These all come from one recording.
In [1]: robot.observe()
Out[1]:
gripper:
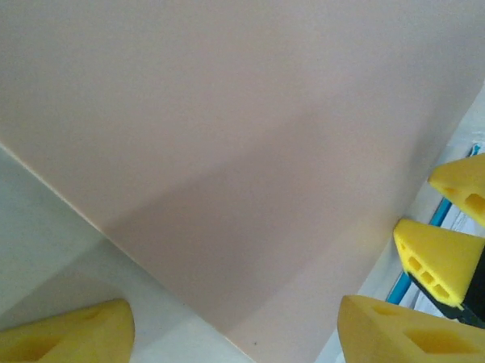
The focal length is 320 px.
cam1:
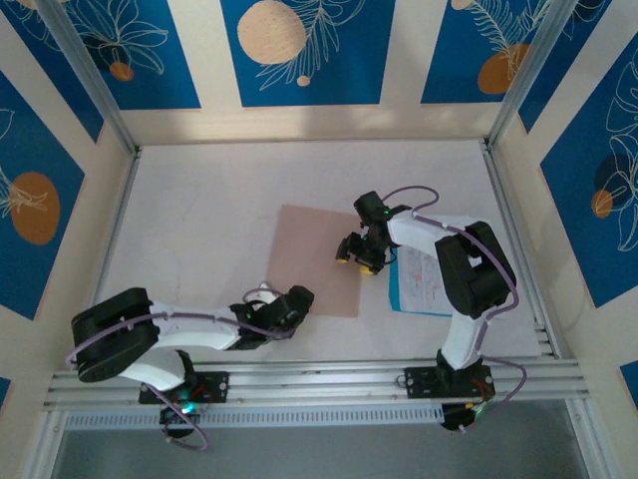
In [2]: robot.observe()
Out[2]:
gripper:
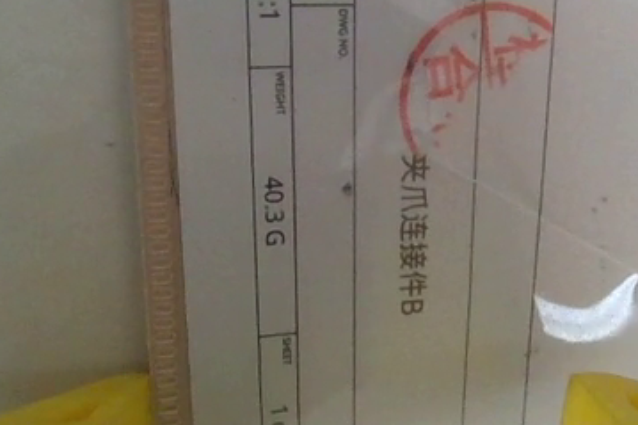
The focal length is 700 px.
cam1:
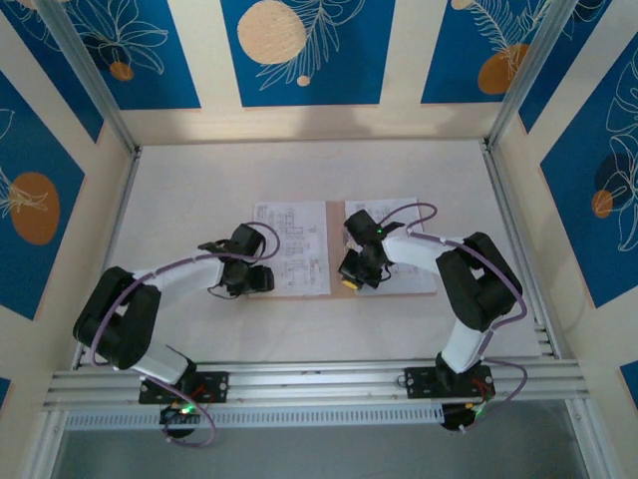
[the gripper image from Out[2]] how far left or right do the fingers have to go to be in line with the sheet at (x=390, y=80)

0.3 cm to the right.

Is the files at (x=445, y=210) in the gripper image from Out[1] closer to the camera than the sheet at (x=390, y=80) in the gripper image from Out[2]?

No.

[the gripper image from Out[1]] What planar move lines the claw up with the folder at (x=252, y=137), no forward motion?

0.7 cm to the right, 4.2 cm up.

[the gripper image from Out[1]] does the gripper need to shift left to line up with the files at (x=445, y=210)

No.

